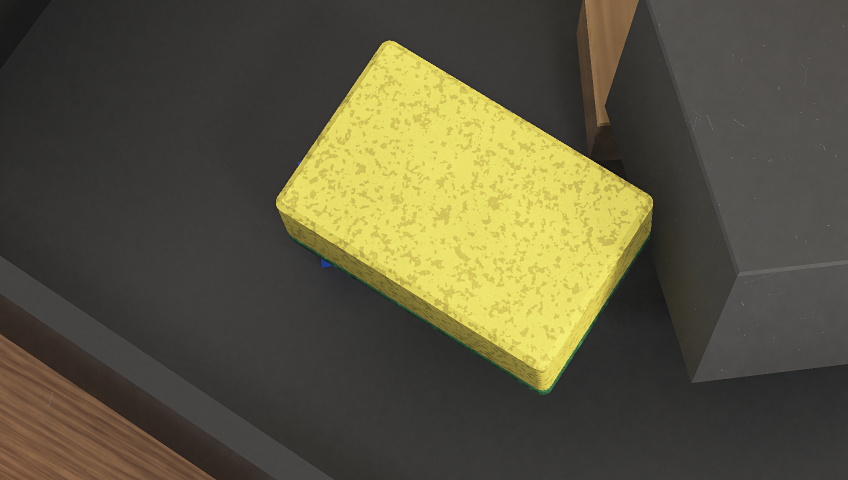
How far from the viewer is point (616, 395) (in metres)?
0.863

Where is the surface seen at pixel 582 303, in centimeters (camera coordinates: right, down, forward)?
(4.5, 1.8, 76.0)

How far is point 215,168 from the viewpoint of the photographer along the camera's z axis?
881mm

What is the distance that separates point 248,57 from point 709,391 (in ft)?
0.613

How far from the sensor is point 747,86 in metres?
0.770

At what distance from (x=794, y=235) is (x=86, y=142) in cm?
25.7

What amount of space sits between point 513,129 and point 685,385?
13.3 cm

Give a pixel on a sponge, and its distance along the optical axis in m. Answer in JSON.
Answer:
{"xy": [466, 216], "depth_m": 0.768}

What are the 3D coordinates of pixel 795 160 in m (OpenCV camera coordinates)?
(0.105, -0.022, 0.758)

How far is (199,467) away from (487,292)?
5.62 inches

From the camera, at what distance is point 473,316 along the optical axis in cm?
76.0

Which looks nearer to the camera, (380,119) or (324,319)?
(380,119)

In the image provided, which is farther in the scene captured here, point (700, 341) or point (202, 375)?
point (202, 375)

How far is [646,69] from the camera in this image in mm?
790

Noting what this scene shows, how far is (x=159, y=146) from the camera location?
882mm

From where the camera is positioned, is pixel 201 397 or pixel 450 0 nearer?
pixel 201 397

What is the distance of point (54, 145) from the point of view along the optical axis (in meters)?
0.882

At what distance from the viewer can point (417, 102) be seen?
778mm
